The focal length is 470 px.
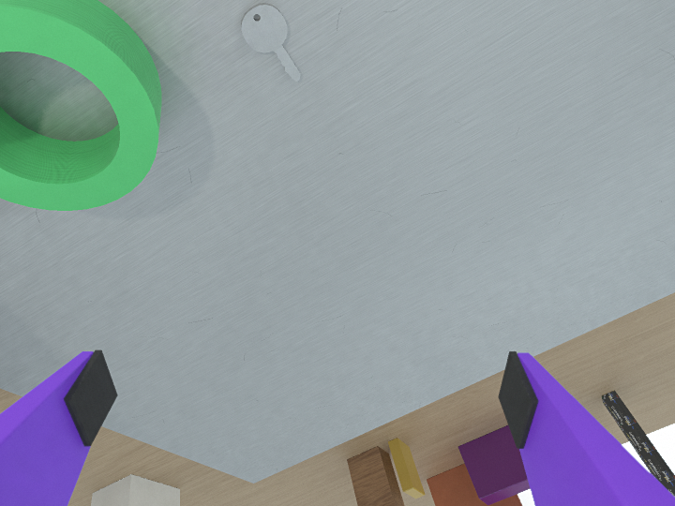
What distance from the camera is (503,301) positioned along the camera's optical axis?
54.9cm

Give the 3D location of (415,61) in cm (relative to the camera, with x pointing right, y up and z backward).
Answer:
(5.3, 13.1, -32.0)

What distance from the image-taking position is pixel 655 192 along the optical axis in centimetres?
47.3

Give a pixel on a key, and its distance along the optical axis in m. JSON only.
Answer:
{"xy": [268, 34], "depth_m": 0.284}

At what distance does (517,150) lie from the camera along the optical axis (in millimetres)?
395

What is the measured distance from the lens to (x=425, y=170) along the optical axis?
388 millimetres

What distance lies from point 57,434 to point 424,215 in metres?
0.355

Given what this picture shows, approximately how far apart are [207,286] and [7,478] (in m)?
0.338

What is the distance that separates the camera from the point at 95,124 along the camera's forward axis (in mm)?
302

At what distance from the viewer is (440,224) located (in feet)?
1.431

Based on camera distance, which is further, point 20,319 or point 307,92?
point 20,319

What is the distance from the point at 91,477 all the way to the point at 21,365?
2.237 meters

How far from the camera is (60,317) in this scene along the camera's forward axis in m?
0.411

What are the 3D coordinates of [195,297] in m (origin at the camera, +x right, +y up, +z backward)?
(-0.131, -0.041, -0.431)

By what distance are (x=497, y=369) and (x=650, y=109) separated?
1.303 feet

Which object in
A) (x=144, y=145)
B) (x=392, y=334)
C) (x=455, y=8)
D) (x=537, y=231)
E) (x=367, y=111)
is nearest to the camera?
(x=144, y=145)

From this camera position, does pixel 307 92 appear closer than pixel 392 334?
Yes

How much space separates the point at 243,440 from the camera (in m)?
0.646
